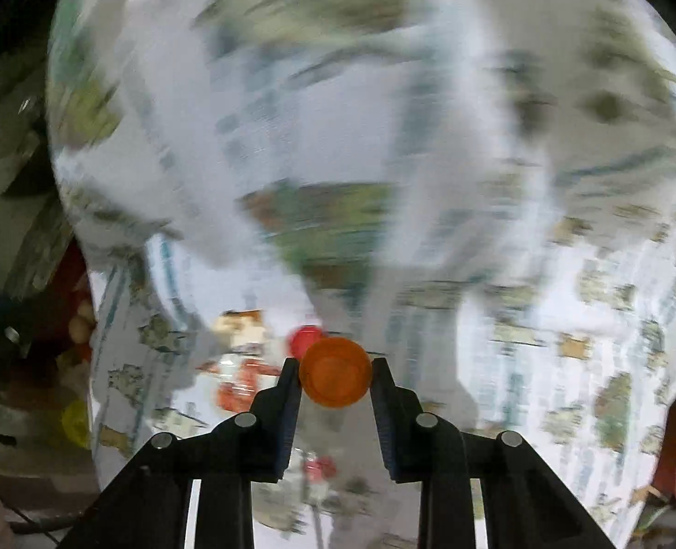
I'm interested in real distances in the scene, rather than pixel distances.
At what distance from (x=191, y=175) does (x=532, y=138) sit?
130 mm

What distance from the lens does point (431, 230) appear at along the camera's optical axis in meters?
0.127

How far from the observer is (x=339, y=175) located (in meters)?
0.098

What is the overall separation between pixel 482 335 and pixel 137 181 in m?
0.216

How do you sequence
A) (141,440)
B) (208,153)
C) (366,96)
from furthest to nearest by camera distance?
(141,440) > (208,153) > (366,96)

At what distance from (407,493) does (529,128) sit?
18.7cm

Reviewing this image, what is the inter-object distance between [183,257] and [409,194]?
14.4cm

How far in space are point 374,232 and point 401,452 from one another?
0.088m

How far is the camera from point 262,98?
0.073 metres

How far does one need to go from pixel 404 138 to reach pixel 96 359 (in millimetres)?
265

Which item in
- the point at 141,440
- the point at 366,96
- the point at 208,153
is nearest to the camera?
the point at 366,96

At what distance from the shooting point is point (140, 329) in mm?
185

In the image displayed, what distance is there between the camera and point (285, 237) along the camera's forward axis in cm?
13.7

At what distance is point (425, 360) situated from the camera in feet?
0.545

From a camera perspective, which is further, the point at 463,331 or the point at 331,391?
the point at 463,331

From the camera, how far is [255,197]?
11.8 cm

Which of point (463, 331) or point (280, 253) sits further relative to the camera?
point (463, 331)

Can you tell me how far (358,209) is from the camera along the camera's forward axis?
0.109 meters

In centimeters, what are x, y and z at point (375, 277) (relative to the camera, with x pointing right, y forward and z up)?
(2.1, 16.2, -0.2)

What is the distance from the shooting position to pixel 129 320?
0.185 metres

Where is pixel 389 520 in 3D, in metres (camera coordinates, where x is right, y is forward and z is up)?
(0.031, 0.119, -0.145)

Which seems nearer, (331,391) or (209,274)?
(331,391)

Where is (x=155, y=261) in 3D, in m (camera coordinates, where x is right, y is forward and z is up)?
(-0.125, 0.166, 0.011)
